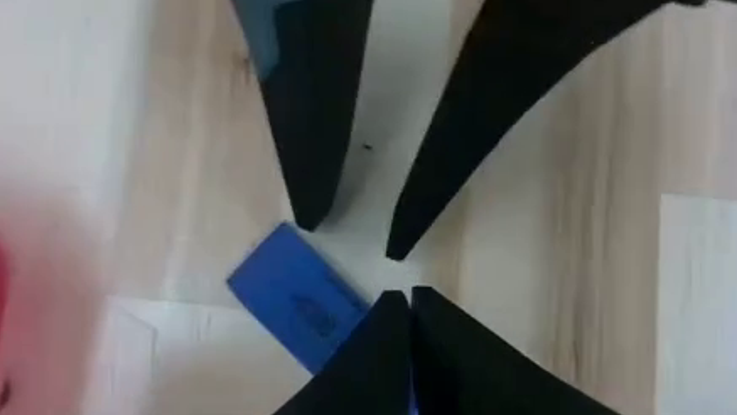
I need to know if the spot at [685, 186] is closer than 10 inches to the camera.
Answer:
Yes.
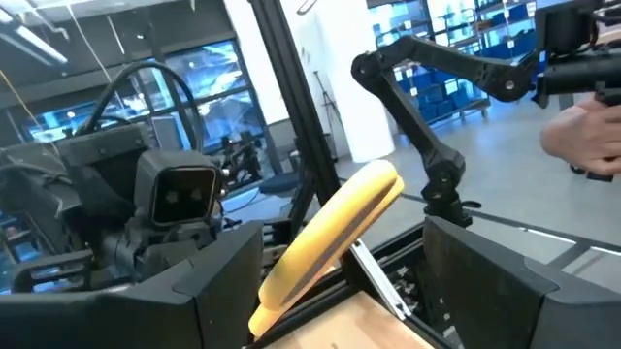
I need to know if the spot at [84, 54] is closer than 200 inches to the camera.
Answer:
Yes.
